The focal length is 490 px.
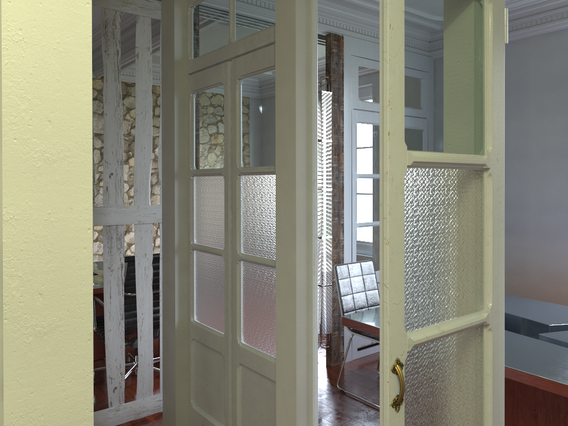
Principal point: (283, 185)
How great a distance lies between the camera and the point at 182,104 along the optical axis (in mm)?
2881

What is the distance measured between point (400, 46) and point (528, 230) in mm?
3677

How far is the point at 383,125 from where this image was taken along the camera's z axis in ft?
3.68

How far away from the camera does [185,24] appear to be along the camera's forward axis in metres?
2.89

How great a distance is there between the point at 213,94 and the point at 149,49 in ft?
2.66

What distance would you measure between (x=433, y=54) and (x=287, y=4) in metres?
0.97

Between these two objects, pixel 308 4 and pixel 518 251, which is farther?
pixel 518 251

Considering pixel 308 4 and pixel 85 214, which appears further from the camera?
pixel 308 4

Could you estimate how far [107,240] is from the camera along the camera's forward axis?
120 inches

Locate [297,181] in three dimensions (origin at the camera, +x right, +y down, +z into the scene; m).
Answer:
(0.05, -0.02, 1.99)

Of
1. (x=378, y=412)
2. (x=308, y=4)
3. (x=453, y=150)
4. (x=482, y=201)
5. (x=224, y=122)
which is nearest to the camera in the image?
(x=453, y=150)

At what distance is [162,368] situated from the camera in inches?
129

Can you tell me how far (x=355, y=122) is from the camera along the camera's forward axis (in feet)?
14.0

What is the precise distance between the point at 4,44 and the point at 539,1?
14.1 feet

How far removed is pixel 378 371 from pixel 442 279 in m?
2.97

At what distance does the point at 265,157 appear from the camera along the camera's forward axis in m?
2.31

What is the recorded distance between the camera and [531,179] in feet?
13.8

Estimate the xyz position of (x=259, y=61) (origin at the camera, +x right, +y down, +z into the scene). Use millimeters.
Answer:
(-117, -587, 2320)

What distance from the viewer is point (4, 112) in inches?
22.0

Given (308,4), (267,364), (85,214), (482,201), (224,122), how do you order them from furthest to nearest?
(224,122)
(267,364)
(308,4)
(482,201)
(85,214)

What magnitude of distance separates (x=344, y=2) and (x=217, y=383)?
3.00 metres

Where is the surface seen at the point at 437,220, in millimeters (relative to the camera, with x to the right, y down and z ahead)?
(385, 88, 1233)

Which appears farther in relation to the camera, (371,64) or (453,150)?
(371,64)
